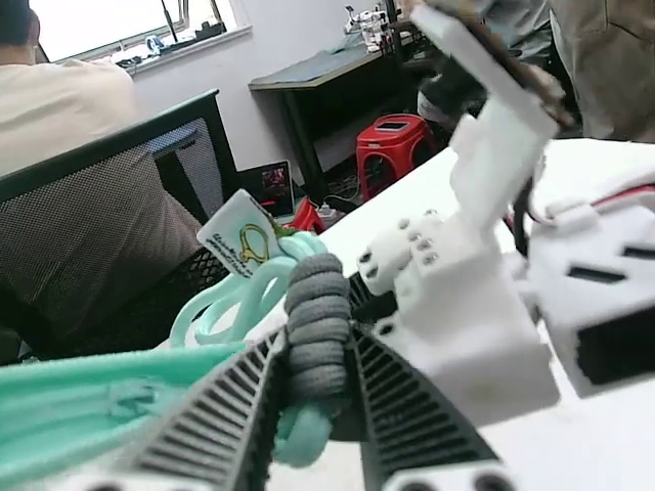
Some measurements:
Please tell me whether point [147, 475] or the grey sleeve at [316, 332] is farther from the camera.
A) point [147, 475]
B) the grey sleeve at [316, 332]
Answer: B) the grey sleeve at [316, 332]
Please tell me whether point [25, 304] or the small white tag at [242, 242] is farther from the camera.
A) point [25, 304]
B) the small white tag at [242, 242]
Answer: A) point [25, 304]
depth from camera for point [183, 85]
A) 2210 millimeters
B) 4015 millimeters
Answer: A) 2210 millimeters
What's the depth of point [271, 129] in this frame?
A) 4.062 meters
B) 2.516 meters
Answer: B) 2.516 meters
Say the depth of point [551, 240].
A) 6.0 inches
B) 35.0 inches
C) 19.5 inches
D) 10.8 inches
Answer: A) 6.0 inches
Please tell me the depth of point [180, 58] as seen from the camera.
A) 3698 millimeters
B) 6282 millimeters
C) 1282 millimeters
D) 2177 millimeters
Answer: D) 2177 millimeters
